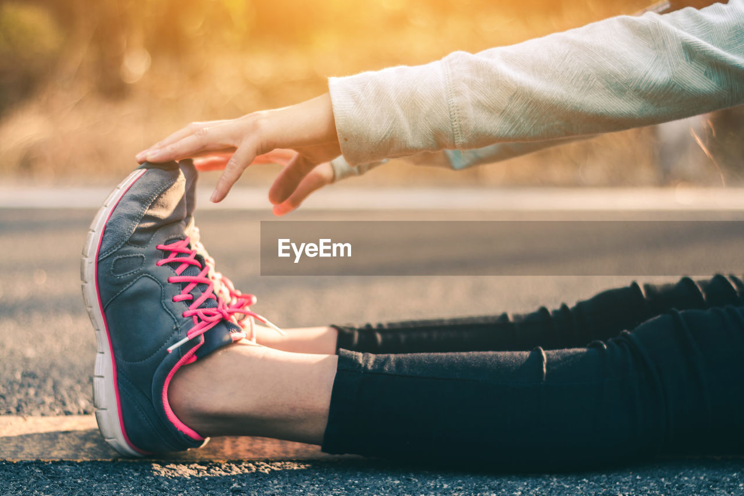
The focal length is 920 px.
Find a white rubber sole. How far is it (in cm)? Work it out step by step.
Position in the image: (98, 321)
Endpoints: (109, 193), (114, 448)
Size in the image = √((114 − 109)² + (448 − 193)²) = 255 px
Real size ≈ 21.5 cm
Depth = focal length × real size ÷ size in the image = 920 × 21.5 ÷ 255 = 77.6 cm
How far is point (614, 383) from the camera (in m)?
0.738
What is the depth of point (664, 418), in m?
0.732
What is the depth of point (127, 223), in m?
0.796
